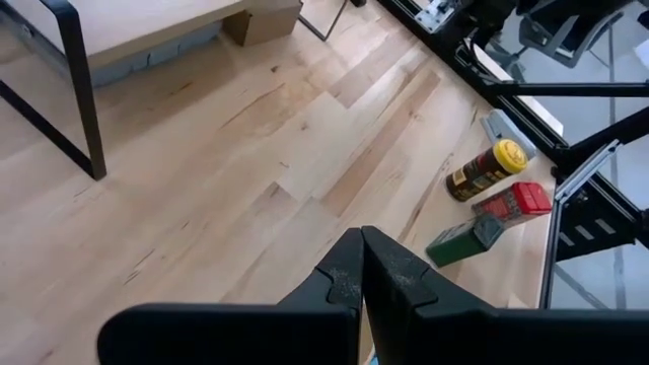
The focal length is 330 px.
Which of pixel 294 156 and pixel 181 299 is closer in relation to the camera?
pixel 181 299

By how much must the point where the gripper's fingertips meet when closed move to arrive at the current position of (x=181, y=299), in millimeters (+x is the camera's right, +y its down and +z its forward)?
(-138, 82, 178)

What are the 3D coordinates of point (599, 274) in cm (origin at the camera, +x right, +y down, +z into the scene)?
(168.6, 54.9, 200.3)

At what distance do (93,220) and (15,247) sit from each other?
0.053 metres

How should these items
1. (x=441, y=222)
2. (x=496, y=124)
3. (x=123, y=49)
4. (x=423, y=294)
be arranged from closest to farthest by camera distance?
(x=423, y=294), (x=123, y=49), (x=441, y=222), (x=496, y=124)

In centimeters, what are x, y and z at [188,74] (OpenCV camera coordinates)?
(-16.8, -13.5, 39.8)

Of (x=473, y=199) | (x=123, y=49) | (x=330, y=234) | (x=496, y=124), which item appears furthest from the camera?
(x=496, y=124)

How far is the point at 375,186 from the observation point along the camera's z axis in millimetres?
450

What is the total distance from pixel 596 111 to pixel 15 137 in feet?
13.491

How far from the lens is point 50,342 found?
0.239m

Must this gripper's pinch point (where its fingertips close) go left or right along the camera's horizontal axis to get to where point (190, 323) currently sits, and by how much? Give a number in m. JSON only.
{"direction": "left", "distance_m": 0.025}

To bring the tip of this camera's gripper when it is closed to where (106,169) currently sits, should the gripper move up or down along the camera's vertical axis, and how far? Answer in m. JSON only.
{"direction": "up", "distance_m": 0.034}

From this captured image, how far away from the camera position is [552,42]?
2.044m

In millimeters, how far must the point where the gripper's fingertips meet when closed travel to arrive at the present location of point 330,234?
278

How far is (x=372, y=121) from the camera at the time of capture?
20.03 inches

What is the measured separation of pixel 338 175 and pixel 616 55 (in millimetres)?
5387

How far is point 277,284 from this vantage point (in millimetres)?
331

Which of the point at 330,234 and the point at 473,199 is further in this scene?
the point at 473,199

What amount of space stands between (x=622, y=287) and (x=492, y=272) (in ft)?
7.573

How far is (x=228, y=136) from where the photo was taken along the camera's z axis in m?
0.384

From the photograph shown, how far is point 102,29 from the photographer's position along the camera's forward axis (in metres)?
0.207

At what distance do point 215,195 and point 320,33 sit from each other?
1.153 ft

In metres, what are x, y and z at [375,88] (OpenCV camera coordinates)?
(0.082, -0.162, 0.550)

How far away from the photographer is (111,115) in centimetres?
33.4

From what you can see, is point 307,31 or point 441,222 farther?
point 307,31

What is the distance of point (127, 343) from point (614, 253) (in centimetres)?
294.1

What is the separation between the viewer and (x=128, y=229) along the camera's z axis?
0.966ft
